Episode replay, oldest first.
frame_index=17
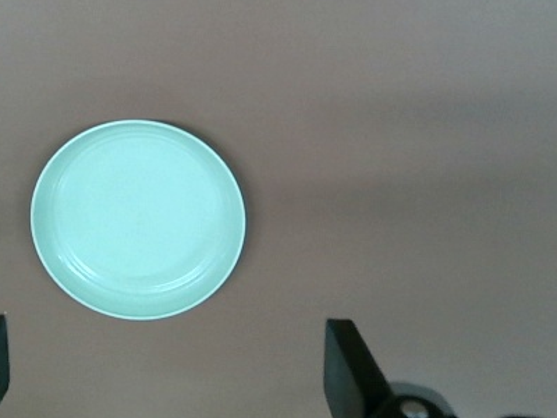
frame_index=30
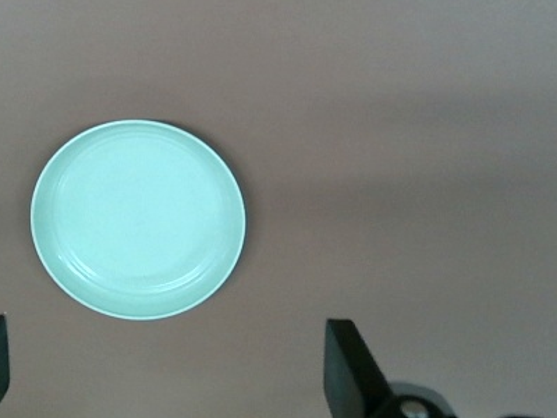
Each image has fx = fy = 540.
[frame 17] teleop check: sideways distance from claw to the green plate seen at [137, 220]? 53 millimetres to the left
